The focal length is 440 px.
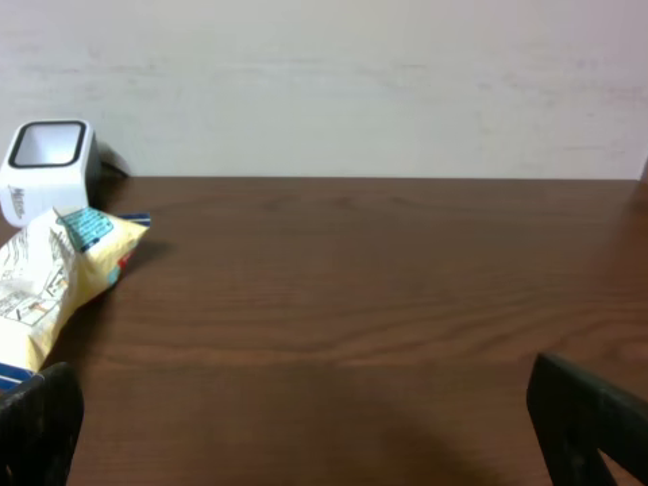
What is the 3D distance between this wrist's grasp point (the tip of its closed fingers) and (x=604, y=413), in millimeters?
56

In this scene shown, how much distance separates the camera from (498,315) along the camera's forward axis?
0.381 m

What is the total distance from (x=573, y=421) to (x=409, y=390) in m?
0.232

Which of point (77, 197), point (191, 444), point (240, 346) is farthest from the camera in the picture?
point (77, 197)

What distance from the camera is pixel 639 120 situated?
2.072 ft

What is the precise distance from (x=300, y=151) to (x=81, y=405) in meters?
0.533

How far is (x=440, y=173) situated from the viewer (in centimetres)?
63.9

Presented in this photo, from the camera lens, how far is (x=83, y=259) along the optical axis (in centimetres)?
33.5

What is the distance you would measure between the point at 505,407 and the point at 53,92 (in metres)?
0.591

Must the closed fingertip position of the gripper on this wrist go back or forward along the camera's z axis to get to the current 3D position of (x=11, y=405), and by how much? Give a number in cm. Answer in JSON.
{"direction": "back", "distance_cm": 2.4}

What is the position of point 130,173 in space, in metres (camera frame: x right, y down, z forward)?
(-0.267, -0.096, 0.587)

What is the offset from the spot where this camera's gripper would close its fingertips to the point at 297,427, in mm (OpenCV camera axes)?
(-11, 81, 179)

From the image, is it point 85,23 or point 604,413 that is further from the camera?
point 85,23

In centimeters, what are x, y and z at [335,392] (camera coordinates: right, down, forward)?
(0.7, 10.2, 30.0)

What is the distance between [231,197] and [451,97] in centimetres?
31.6

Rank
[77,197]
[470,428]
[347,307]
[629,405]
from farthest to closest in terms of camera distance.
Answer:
1. [77,197]
2. [347,307]
3. [470,428]
4. [629,405]

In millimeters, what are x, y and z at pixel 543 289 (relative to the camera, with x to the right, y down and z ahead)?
(202, 43, 417)

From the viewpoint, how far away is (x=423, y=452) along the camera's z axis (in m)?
0.266

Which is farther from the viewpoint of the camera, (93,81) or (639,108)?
(639,108)

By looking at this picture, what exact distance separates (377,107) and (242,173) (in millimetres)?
202

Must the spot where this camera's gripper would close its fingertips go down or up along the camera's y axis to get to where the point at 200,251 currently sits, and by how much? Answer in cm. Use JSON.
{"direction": "up", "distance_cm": 2.6}

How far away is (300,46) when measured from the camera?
52.9 cm

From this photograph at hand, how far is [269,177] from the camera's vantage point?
60.8 centimetres

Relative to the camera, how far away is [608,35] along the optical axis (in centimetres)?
56.9

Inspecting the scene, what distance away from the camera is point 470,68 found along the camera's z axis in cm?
56.8

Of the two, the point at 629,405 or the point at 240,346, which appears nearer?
the point at 629,405

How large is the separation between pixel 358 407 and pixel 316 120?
1.300ft
